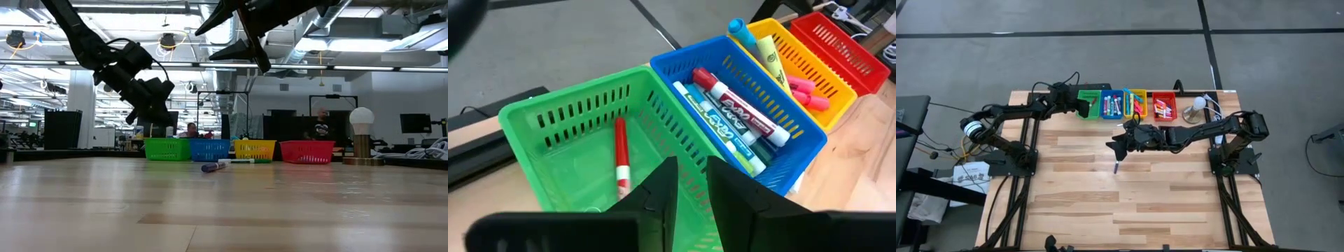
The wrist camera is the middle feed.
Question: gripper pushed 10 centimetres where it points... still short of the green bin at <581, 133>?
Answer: no

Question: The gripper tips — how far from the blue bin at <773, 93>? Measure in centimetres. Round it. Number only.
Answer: 17

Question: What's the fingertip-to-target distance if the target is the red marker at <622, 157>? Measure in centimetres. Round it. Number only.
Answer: 10

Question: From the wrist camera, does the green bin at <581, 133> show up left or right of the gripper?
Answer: left

